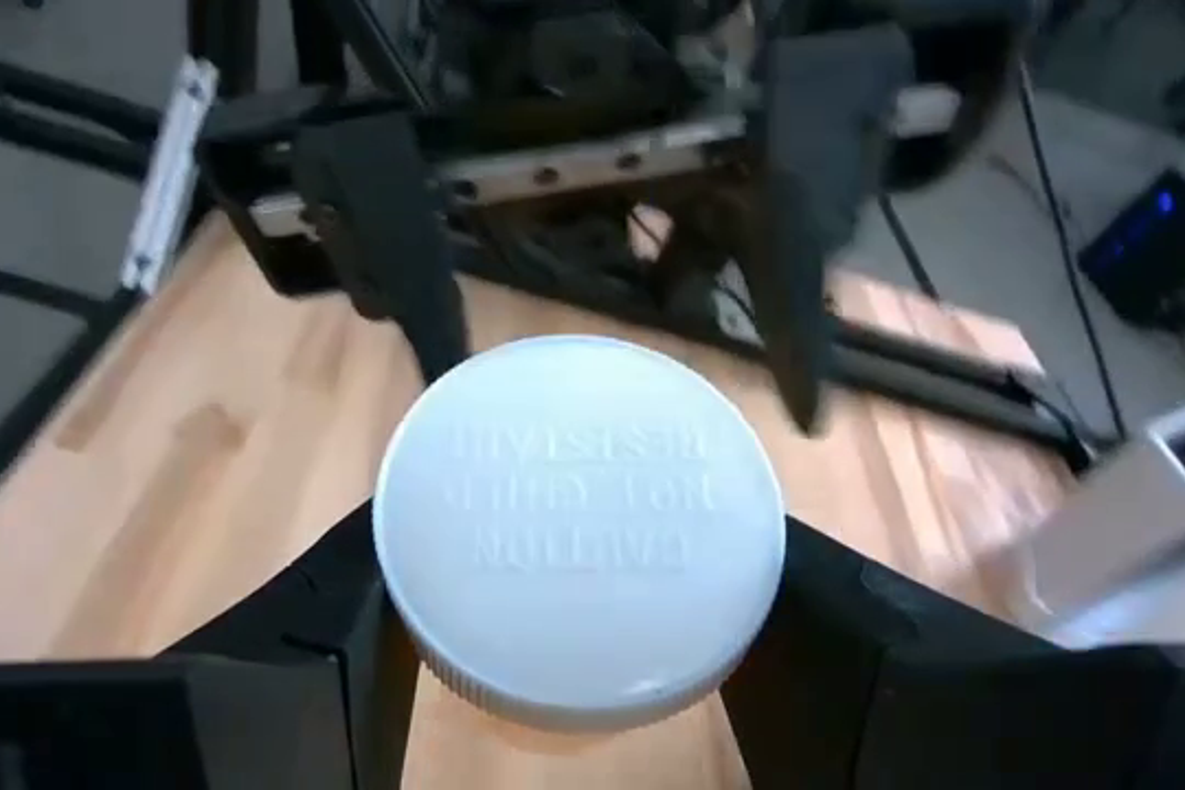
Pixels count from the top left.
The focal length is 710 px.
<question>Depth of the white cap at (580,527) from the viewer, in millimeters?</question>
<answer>That's 70 mm.</answer>
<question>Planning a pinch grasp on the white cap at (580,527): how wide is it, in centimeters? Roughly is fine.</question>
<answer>My estimate is 4 cm.</answer>
